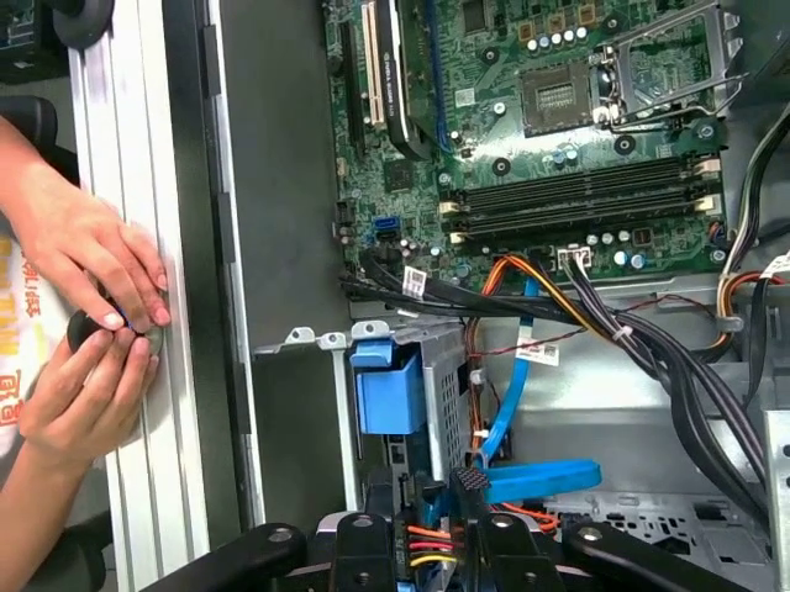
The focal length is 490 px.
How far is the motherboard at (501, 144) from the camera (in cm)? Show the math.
Real size ≈ 25.0 cm
Endpoints: (336, 144), (725, 144)
Size in pixels = 725 − 336 = 389 px
Distance from the camera = focal length × real size / size in pixels = 490 × 25.0 / 389 = 31.5 cm
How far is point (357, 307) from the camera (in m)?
0.37
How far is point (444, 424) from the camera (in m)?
0.22
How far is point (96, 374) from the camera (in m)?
0.40
